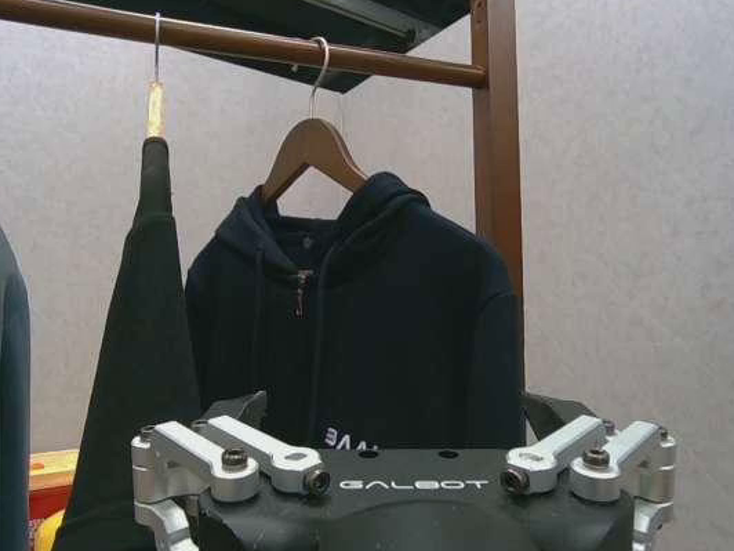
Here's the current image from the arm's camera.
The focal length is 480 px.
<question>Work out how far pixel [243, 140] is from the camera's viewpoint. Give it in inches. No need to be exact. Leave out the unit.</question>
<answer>81</answer>
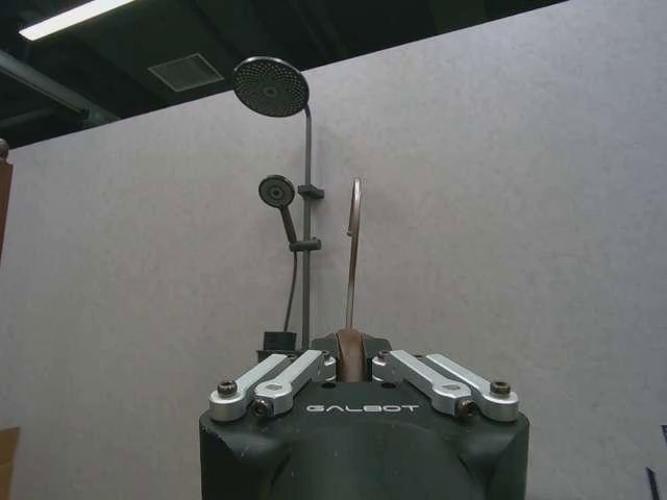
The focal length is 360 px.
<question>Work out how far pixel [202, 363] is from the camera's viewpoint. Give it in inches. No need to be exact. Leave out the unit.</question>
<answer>53</answer>
